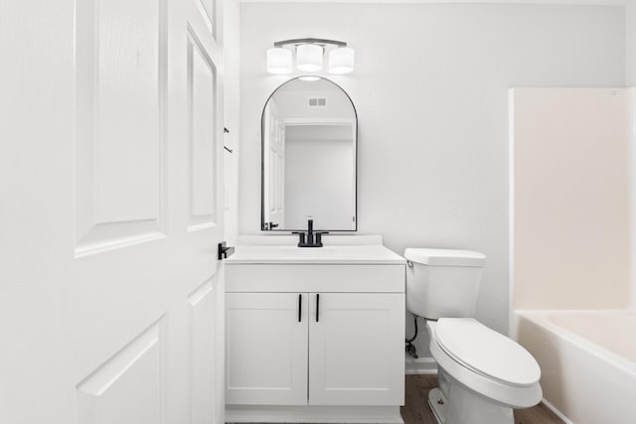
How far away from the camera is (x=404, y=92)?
7.99ft

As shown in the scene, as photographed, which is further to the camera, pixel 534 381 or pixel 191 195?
pixel 534 381

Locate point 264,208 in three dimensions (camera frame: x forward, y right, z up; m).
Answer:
(2.42, -0.33, 0.02)

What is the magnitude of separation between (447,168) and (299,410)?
1611 millimetres

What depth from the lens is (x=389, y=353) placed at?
1850 mm

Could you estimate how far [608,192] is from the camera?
240 centimetres

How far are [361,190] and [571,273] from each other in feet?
4.51

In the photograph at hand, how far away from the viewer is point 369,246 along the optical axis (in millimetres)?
2355

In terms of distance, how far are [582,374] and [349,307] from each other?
1.09 meters

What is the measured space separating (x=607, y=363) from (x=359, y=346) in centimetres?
103

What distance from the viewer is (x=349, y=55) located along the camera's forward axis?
2.34 m

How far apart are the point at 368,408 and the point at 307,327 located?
0.50 meters

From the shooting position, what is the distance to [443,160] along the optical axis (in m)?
2.45

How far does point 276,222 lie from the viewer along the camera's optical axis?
2.41m

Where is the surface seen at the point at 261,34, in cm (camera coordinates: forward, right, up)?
(241, -34, 109)

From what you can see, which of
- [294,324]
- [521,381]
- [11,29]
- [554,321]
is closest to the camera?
[11,29]

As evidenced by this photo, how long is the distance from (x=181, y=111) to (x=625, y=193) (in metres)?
2.68

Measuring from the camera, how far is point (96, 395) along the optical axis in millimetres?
492

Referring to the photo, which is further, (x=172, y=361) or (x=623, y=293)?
(x=623, y=293)

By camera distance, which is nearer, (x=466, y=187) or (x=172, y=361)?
(x=172, y=361)

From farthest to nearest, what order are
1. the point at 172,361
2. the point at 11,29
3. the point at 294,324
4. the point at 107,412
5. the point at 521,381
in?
the point at 294,324, the point at 521,381, the point at 172,361, the point at 107,412, the point at 11,29

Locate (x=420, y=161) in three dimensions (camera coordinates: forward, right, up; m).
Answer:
(2.44, 0.64, 0.31)

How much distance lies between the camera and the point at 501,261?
8.04 ft
